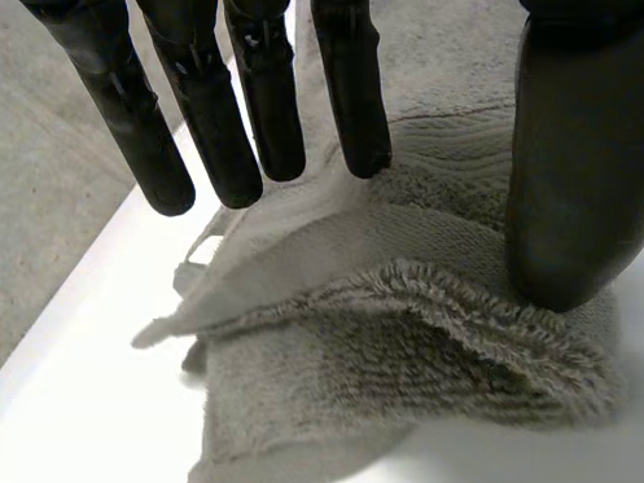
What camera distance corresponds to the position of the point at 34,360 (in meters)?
0.54

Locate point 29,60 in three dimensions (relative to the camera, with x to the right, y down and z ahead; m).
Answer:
(-0.338, -0.210, 0.608)

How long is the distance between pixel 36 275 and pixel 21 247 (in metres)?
0.04

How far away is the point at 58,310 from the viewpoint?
1.906ft

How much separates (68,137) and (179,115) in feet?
0.47

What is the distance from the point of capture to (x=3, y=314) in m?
0.60

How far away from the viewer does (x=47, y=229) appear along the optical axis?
2.054 ft

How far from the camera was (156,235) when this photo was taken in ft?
1.71

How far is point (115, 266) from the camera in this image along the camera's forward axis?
1.784 feet

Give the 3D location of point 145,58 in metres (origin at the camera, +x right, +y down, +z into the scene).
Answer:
(-0.229, -0.238, 0.680)

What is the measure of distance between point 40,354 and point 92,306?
0.08 metres

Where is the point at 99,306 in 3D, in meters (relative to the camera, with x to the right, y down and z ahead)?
(-0.218, 0.064, 0.504)

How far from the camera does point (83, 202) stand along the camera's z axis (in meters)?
0.65

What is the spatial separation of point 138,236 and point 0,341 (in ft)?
0.72

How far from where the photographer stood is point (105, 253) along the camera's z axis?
1.955ft

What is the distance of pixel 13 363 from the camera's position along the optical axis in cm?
57.6

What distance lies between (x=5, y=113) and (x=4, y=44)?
0.249 ft
